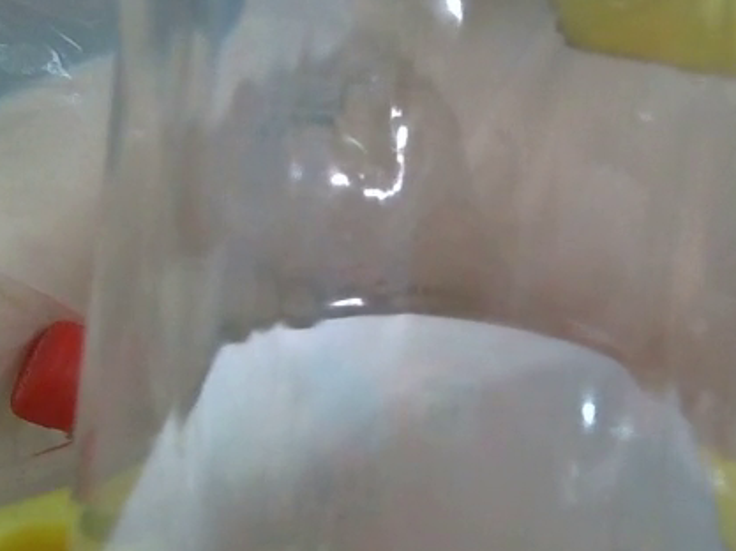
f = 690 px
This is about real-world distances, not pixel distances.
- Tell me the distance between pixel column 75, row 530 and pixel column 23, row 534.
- 0.2 inches
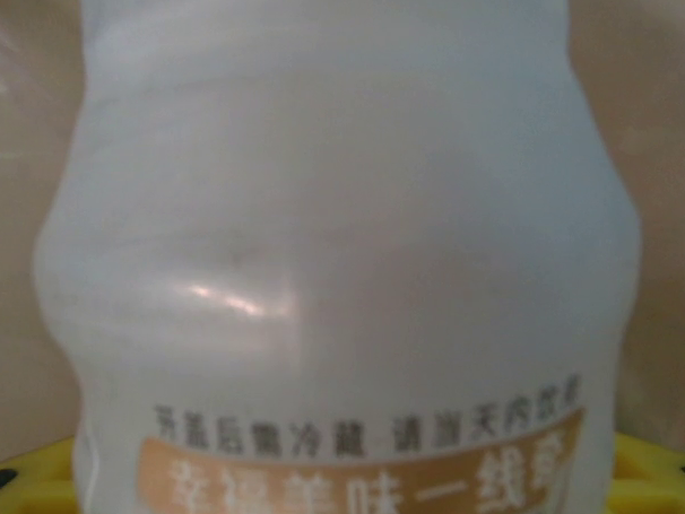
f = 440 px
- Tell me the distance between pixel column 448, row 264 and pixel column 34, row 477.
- 2.8 inches
